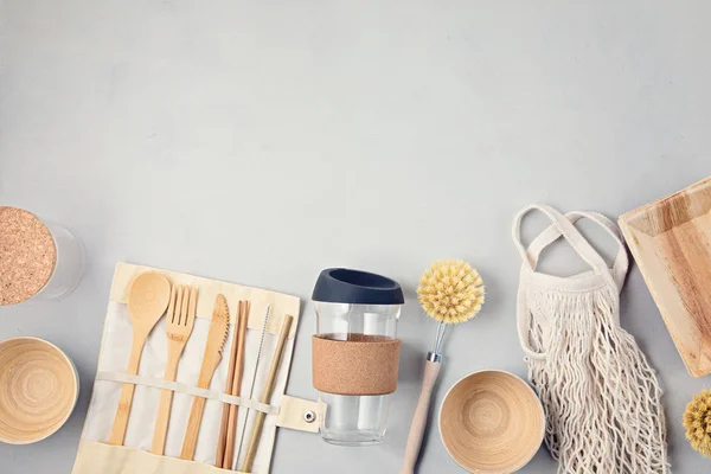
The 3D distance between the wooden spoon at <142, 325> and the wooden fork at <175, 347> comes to four centimetres.
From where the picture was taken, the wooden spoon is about ninety-three centimetres away.
